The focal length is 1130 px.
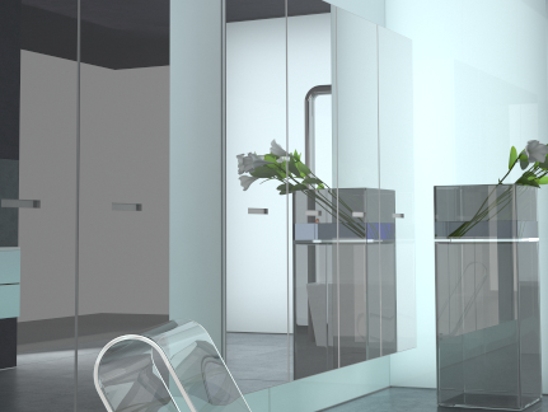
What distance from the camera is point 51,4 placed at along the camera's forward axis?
14.6 ft

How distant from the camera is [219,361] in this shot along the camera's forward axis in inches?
155

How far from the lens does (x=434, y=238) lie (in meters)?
7.69

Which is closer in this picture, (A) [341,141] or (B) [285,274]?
(B) [285,274]

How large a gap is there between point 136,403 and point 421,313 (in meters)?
5.15

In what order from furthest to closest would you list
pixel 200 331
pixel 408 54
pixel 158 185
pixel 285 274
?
pixel 408 54
pixel 285 274
pixel 158 185
pixel 200 331

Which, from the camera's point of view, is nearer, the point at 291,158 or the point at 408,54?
the point at 291,158

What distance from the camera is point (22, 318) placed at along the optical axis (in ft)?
14.0

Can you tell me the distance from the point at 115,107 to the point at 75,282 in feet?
2.54

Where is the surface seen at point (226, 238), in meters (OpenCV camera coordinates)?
(-0.23, 0.16, 5.65)

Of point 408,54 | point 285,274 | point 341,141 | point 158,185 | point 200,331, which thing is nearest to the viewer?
point 200,331

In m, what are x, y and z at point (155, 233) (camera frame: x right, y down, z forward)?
(-0.53, 0.12, 5.08)

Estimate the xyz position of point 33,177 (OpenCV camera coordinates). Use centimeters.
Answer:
(-91, -11, 434)

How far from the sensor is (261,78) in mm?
6004

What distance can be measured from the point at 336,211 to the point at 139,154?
6.98ft

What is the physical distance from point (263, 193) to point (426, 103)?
2.92 metres

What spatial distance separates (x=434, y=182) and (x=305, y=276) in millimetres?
2386

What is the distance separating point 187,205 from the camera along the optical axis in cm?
575

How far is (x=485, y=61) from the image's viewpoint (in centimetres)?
835

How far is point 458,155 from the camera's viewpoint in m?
8.43

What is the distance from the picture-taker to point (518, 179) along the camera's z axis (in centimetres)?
782

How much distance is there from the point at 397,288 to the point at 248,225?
217 centimetres
